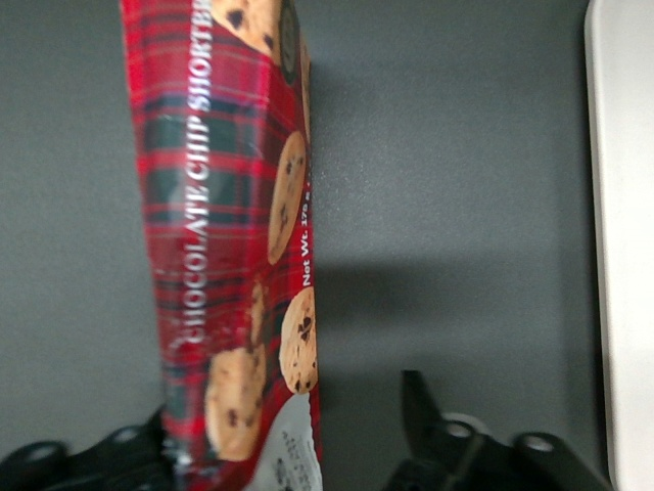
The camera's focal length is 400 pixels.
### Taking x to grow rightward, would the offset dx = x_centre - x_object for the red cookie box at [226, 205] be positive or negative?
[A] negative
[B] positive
B

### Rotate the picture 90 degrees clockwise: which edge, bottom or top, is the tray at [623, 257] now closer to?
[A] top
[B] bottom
B

